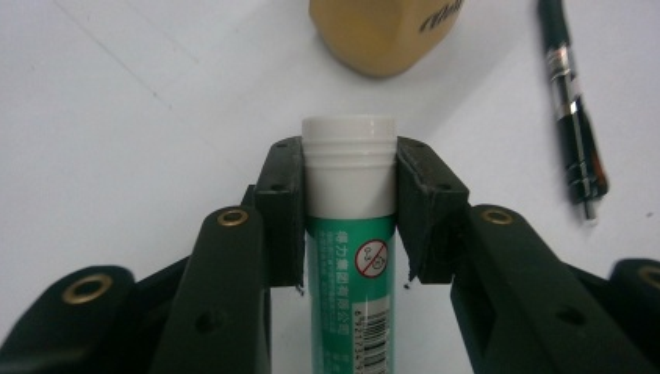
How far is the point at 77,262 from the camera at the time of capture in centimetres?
15.7

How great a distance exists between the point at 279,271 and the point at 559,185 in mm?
148

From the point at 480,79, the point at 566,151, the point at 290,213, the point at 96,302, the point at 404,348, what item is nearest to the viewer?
the point at 96,302

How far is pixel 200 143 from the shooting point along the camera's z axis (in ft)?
0.578

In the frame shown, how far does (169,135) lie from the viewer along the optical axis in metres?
0.178

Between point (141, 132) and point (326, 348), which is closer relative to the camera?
point (326, 348)

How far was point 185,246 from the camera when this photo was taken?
0.520 feet

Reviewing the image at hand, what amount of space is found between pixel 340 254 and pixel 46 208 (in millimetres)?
162

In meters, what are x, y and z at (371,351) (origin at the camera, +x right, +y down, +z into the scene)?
(0.011, 0.044, 0.090)

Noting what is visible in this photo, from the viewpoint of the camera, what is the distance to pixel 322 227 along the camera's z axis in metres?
0.092

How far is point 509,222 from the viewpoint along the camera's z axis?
0.245ft

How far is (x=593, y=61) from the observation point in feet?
0.609

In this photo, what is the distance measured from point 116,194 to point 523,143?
0.206 meters

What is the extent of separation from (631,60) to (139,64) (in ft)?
0.900

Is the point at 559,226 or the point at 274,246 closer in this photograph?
the point at 274,246

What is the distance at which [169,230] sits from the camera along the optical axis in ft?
0.529

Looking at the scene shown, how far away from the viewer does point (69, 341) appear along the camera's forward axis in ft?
0.158

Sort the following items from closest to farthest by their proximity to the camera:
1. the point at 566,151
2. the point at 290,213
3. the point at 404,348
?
the point at 290,213 < the point at 404,348 < the point at 566,151

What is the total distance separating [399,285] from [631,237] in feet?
0.357

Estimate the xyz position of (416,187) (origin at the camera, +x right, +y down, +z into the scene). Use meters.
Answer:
(0.021, 0.000, 0.084)

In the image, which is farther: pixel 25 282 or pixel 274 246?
pixel 25 282

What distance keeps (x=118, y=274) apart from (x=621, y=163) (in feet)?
0.695

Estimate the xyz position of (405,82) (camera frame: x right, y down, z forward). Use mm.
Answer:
(41, -57, 185)
